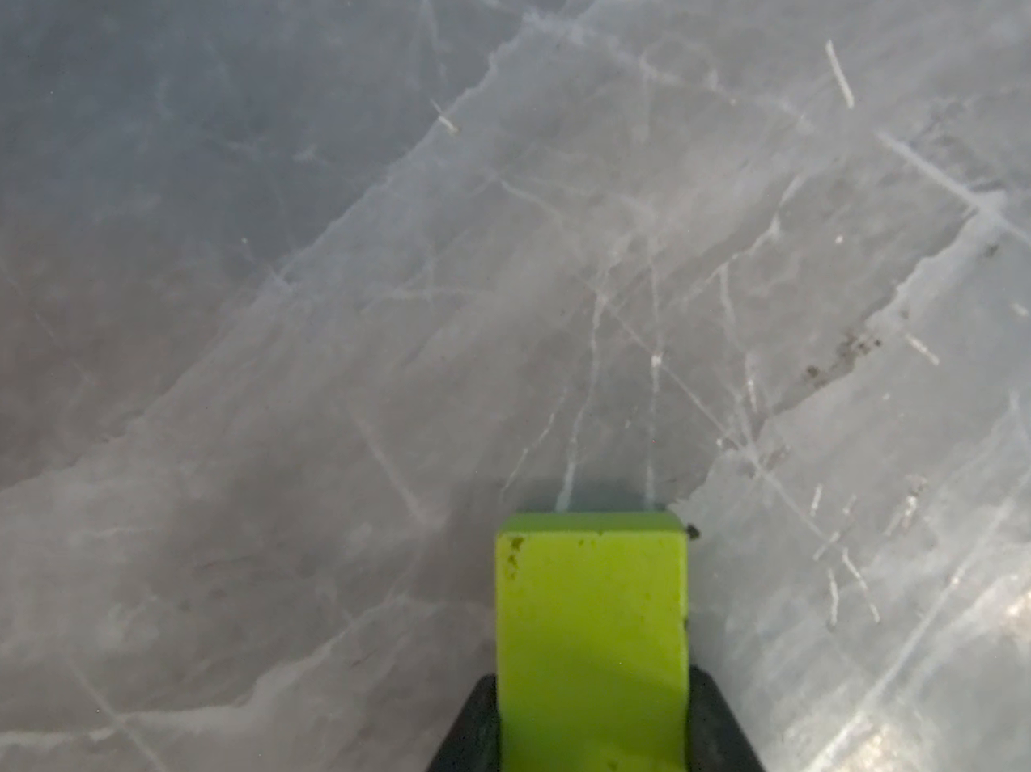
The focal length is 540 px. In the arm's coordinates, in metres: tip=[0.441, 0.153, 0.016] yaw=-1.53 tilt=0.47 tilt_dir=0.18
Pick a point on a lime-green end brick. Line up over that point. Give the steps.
Lime-green end brick: at (594, 675)
Going straight down, the gripper lands at: (600, 705)
Gap right in the picture: about -0.001 m
Gap up in the picture: about 0.010 m
Picture right, in the arm's axes = (cos(yaw), sin(yaw)) = (cos(-1.53), sin(-1.53)) = (0.041, -0.999)
Picture up, in the arm's axes = (-sin(yaw), cos(yaw)) = (0.999, 0.041)
Move = gap right * picture right + gap up * picture up = -0.001 * (0.041, -0.999) + 0.010 * (0.999, 0.041) = (0.010, 0.001) m
Goal = tip + move = (0.441, 0.153) + (0.010, 0.001) = (0.451, 0.154) m
Length of the move = sqrt(0.010^2 + 0.001^2) = 0.010 m
Lined up already (within 0.02 m)? 0.010 < 0.02, so yes
